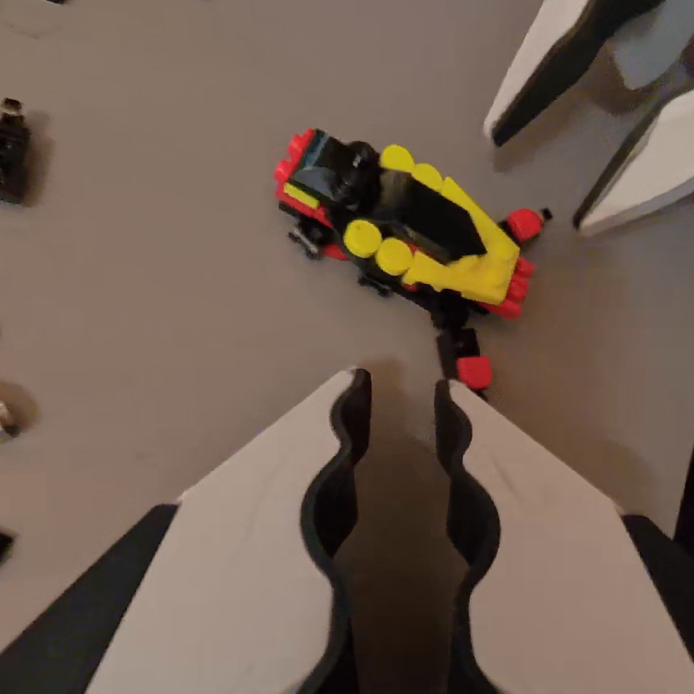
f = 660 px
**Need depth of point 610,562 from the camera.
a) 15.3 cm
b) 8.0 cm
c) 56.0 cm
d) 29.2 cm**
b

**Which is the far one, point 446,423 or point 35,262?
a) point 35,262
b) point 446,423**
a

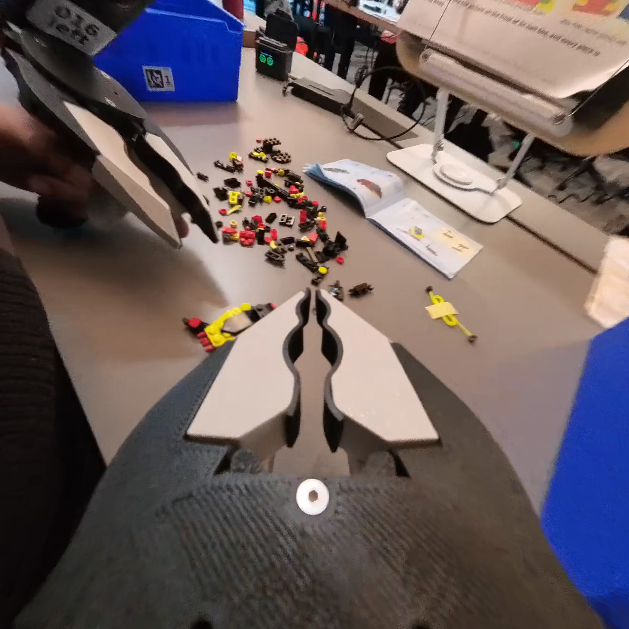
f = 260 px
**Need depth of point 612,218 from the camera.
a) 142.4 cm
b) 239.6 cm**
b

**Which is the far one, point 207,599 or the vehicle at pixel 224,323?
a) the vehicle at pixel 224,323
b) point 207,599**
a

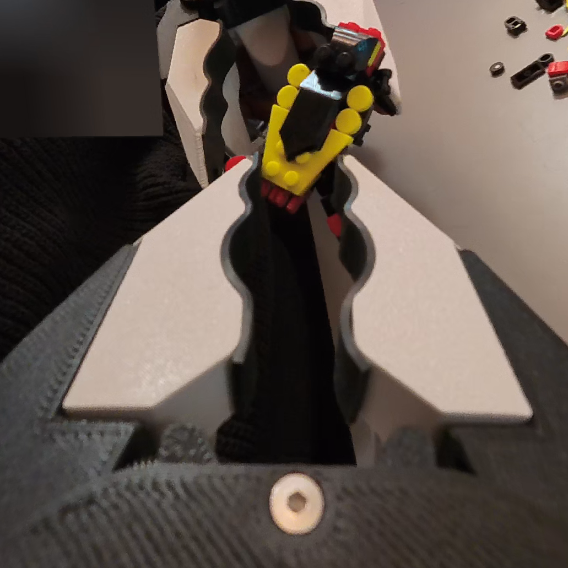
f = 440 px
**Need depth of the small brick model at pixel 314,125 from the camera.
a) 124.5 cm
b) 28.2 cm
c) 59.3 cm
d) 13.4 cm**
d

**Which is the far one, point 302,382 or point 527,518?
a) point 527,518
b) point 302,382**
b

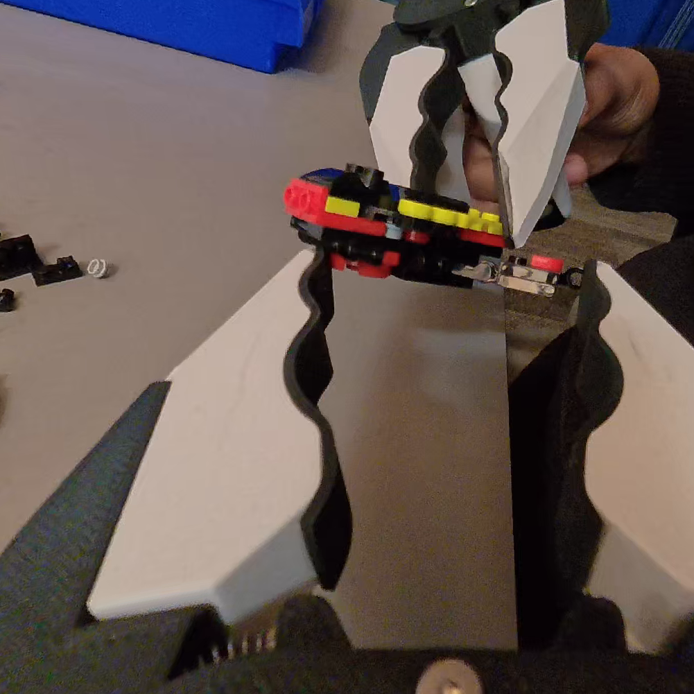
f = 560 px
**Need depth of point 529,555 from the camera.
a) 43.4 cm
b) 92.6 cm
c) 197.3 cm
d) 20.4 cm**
d

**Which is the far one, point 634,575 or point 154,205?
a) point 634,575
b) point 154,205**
b

